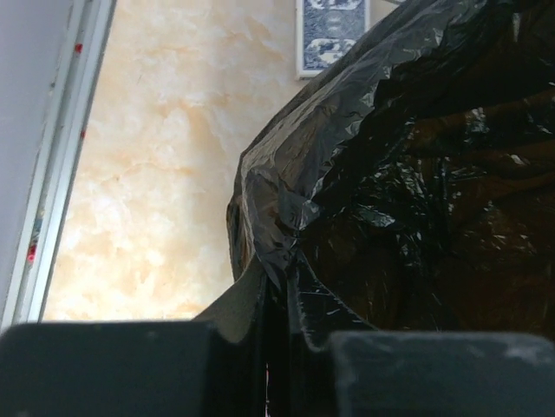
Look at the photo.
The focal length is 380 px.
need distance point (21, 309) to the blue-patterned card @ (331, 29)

38.4 centimeters

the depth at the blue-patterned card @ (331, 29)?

32.7 centimeters

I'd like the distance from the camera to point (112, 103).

33.9 centimeters

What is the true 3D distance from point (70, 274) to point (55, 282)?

1.6 centimeters

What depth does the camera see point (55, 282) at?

34.8 centimeters

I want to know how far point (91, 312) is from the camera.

35.1 centimeters

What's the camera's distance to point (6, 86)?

31.0 centimeters

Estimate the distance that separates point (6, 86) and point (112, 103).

8.1 centimeters

